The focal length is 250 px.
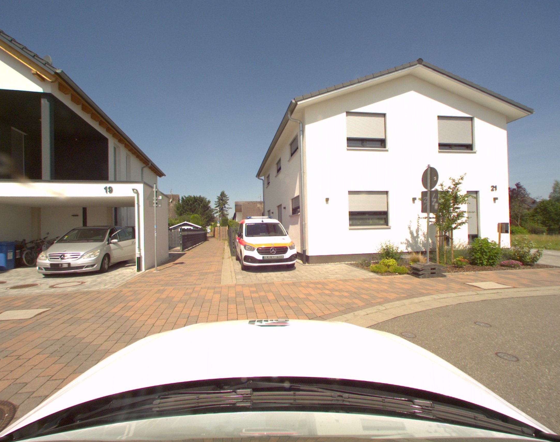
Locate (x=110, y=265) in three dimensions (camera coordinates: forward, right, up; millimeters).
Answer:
(8403, -5995, -1535)

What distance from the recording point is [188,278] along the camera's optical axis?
6.93 m

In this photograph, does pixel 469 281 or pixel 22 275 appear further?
pixel 22 275

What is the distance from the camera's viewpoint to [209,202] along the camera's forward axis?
1752 inches

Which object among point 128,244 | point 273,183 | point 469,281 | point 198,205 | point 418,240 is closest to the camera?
point 469,281

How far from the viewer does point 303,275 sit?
7.09m

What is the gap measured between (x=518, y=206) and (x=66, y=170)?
58.9 metres

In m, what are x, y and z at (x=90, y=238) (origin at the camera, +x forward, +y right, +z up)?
(9.37, -7.48, -0.67)

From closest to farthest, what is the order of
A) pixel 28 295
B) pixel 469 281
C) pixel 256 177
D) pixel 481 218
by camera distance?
pixel 28 295, pixel 469 281, pixel 481 218, pixel 256 177

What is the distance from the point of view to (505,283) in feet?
20.6

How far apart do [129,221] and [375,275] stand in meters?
14.3

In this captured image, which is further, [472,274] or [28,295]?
[472,274]

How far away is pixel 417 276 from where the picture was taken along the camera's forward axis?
691 centimetres

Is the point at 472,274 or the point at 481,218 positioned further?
the point at 481,218

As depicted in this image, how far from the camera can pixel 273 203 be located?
16.4 meters

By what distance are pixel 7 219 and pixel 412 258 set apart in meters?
15.7

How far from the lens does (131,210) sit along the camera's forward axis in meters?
14.9

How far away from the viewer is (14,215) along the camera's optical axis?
991 cm

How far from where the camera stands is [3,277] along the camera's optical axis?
24.0 ft

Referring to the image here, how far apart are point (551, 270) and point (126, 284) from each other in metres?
11.9

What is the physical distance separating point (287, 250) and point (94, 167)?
35.0 feet

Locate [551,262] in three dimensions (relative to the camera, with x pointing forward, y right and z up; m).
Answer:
(8.94, 9.06, -1.38)

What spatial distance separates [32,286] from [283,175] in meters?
10.7
